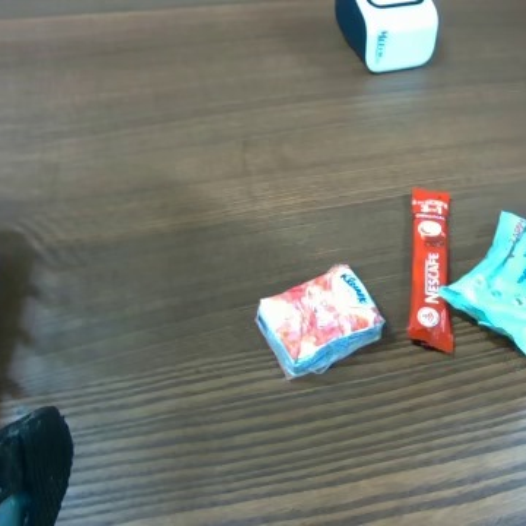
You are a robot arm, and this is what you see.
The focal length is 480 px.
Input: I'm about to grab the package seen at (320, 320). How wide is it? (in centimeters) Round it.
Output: 7 cm wide.
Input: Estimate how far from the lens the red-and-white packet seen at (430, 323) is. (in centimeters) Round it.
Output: I'd estimate 32 cm.
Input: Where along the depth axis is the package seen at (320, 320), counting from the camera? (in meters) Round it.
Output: The camera is 0.30 m from the package seen at (320, 320).
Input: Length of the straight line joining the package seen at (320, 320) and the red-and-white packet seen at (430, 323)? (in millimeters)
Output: Approximately 77 mm.
